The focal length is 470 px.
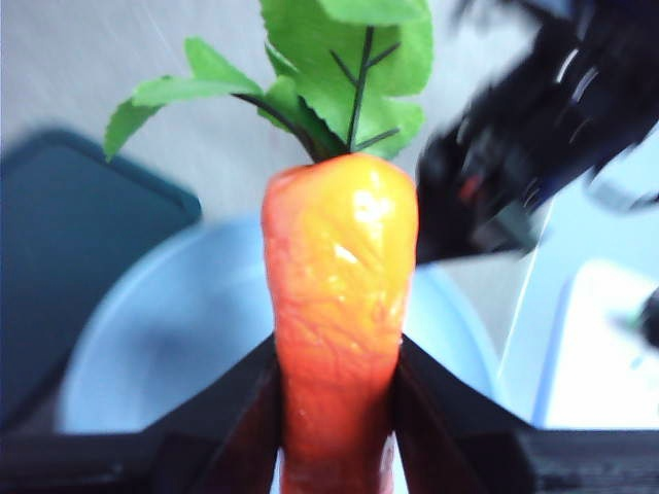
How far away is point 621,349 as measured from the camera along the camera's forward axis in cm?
37.5

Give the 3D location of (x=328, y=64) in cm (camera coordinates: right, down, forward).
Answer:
(-0.2, -4.9, 12.6)

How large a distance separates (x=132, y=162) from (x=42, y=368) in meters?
0.181

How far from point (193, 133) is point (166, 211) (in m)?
0.094

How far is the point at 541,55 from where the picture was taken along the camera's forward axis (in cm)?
19.9

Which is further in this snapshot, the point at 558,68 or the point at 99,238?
the point at 99,238

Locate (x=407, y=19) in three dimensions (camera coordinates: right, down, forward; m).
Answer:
(0.017, -0.056, 0.114)

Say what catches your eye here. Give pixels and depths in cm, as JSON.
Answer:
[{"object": "carrot", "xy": [340, 310], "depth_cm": 10.0}]

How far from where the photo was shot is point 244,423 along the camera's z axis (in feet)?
0.280

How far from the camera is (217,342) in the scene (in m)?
0.326

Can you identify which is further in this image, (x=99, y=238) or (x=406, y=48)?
(x=99, y=238)

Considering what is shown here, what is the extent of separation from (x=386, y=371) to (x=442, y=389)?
0.016 m

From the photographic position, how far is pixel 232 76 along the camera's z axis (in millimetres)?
128

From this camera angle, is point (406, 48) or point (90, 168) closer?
point (406, 48)

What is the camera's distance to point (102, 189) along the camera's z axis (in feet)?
1.248

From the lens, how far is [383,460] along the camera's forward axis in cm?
11.5

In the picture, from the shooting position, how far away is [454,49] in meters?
0.566

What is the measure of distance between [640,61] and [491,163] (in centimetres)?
7.0
